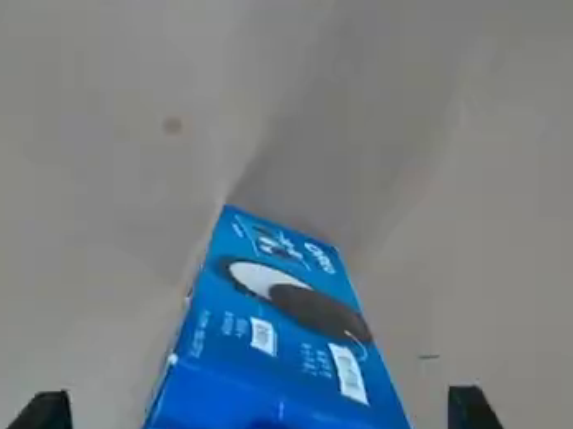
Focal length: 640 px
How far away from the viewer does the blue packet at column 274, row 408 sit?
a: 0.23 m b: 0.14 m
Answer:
b
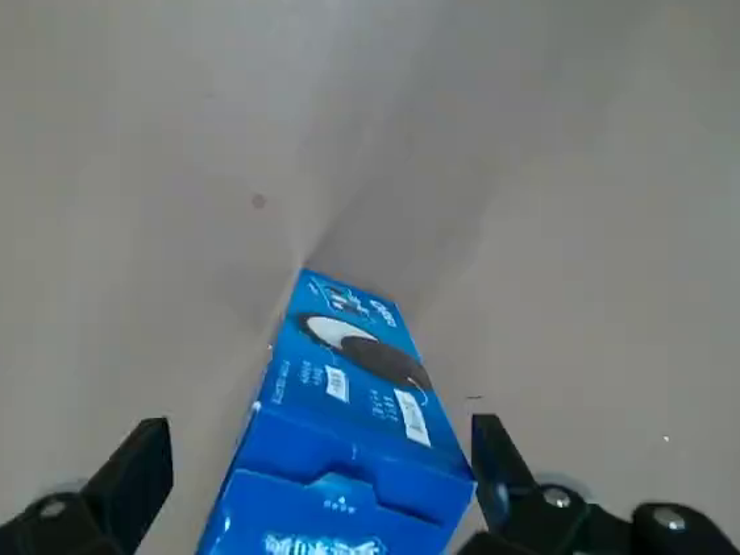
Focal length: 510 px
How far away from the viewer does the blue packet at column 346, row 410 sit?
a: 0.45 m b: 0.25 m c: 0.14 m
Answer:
c
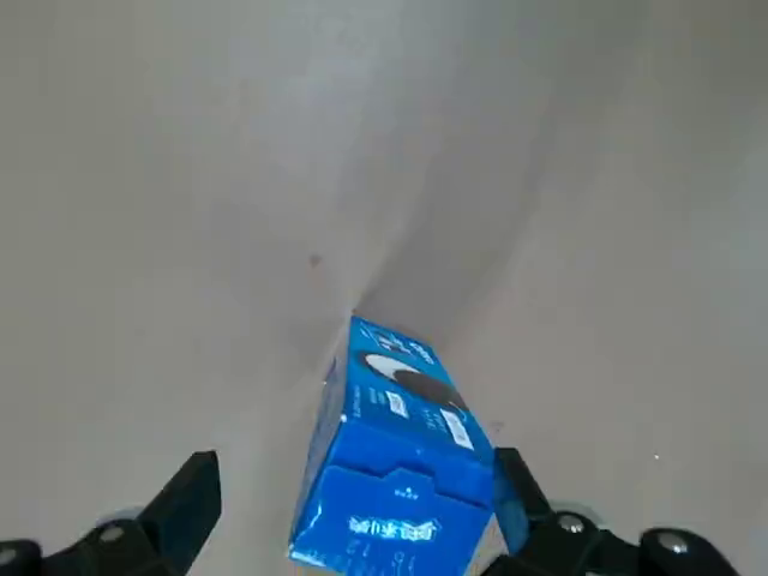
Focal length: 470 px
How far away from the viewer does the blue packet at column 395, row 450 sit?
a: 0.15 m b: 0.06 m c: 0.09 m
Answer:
a
